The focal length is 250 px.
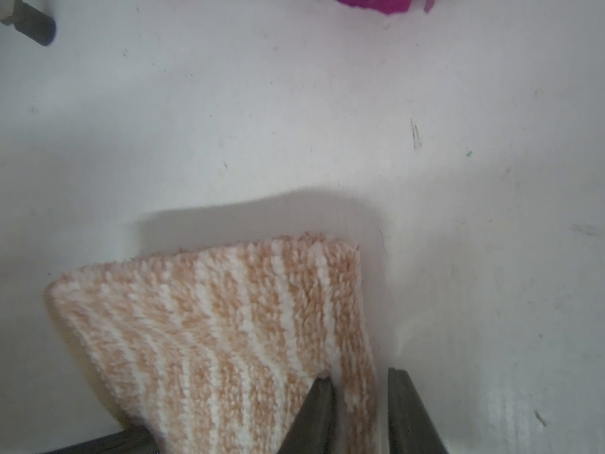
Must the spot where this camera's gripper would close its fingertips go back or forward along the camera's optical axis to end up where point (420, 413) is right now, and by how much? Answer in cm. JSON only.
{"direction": "back", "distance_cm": 2.8}

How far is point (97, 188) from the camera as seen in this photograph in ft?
0.507

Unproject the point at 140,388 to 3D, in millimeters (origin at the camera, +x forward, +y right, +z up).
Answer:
(122, -71, -68)

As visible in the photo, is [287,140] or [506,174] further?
[287,140]

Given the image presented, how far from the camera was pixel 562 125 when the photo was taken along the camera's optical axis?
7.6 cm

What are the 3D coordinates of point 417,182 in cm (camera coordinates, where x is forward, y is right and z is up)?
(9.3, 4.4, 1.6)

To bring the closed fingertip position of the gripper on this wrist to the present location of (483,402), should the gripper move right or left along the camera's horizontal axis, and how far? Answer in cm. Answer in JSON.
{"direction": "right", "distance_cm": 4.8}

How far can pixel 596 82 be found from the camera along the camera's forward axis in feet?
0.238

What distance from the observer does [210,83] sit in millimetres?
129

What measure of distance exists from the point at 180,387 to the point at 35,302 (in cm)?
11.9

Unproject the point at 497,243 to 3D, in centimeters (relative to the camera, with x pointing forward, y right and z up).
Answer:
(8.2, 7.0, -0.5)

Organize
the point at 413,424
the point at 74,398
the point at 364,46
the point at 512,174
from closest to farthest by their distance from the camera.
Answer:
the point at 413,424 → the point at 512,174 → the point at 364,46 → the point at 74,398

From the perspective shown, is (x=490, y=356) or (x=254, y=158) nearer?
(x=490, y=356)

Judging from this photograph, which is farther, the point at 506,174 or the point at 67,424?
the point at 67,424

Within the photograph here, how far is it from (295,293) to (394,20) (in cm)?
10.4

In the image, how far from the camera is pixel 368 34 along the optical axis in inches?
3.97

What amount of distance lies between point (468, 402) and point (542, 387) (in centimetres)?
2.5

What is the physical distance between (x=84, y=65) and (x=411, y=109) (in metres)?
0.181

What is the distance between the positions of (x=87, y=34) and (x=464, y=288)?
0.228 m

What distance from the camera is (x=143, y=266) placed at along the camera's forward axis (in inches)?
4.12

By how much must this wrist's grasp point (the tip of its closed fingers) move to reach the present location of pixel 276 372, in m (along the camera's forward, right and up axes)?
(0.008, -0.027, 0.001)

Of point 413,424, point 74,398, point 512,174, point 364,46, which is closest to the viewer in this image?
point 413,424

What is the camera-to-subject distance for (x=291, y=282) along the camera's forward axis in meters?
0.088

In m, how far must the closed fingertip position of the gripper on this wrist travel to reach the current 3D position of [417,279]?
0.044

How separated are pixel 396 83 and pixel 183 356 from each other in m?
0.135

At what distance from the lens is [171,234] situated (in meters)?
0.134

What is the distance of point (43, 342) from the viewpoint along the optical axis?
0.551 feet
